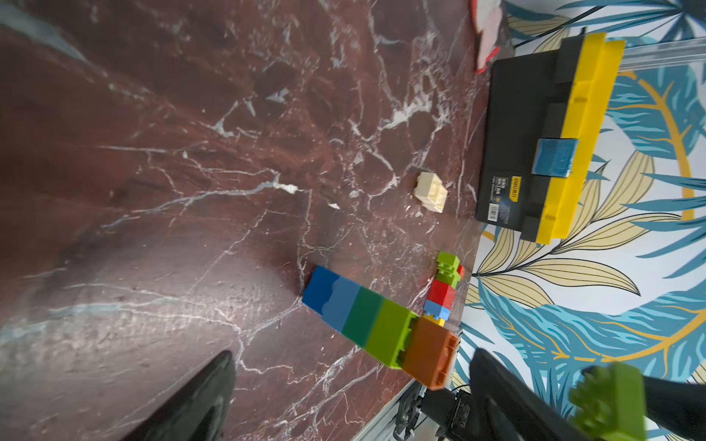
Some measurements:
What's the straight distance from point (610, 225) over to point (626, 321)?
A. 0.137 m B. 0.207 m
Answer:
B
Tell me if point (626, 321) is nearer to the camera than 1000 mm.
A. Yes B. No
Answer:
A
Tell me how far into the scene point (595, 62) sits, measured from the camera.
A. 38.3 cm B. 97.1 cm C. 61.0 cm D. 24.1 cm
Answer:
A
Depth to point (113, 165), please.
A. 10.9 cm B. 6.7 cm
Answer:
A
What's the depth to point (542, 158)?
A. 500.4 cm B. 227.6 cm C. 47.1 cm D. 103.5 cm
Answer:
C
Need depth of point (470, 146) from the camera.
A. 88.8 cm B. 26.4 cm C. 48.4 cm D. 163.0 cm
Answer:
C
